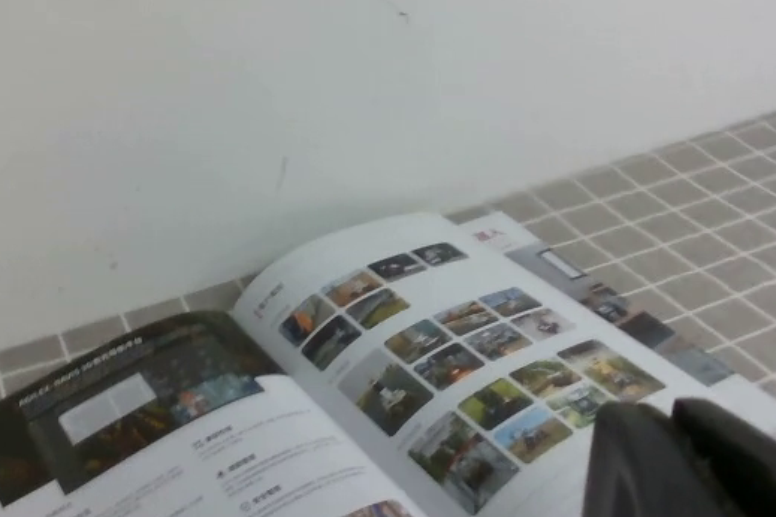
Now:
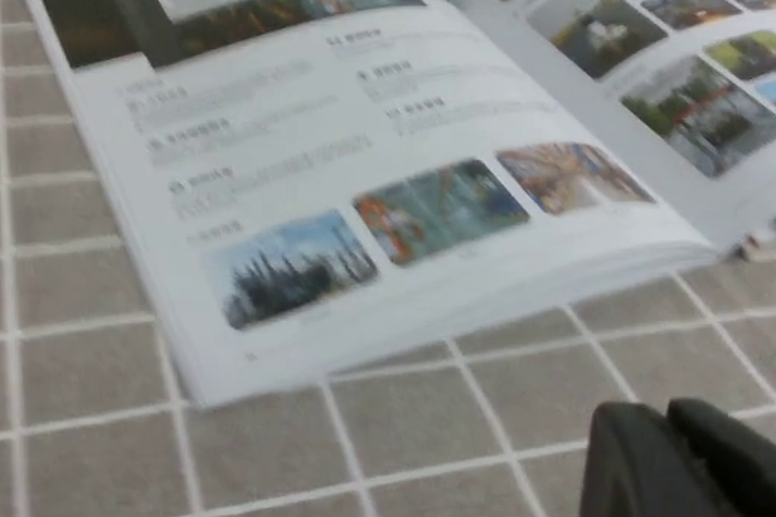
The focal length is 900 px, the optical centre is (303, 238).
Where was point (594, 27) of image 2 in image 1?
[384, 393]
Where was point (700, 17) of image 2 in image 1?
[455, 374]
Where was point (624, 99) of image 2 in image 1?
[410, 452]
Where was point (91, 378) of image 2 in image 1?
out of view
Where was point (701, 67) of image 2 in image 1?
[457, 422]
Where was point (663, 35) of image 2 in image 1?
[430, 395]
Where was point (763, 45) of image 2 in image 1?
[498, 394]
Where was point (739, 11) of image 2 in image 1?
[482, 363]
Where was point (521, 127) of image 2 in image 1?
[337, 498]
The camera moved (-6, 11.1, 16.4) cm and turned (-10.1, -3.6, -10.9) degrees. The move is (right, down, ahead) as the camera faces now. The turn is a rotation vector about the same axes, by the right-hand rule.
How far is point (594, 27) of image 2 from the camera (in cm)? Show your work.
In image 1: (384, 393)
Lens distortion: small
Corrected for the turn = (384, 393) rotated by (10.1, 3.6, 10.9) degrees = (424, 252)
Parallax in y = 252 − 27 = 225 px
Pixels from centre = 252 − 238 = 14 px
Depth = (focal length × move down − pixels from centre × move ahead) / parallax = (900 × 11.1 − 14 × 16.4) / 225 = (9990 − 229.6) / 225 = 9760.4 / 225 = 43.4 cm
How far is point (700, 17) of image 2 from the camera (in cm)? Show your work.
In image 1: (455, 374)
Lens distortion: small
Corrected for the turn = (455, 374) rotated by (10.1, 3.6, 10.9) degrees = (498, 247)
Parallax in y = 247 − 17 = 230 px
Pixels from centre = 247 − 238 = 9 px
Depth = (focal length × move down − pixels from centre × move ahead) / parallax = (900 × 11.1 − 9 × 16.4) / 230 = (9990 − 147.6) / 230 = 9842.4 / 230 = 42.8 cm
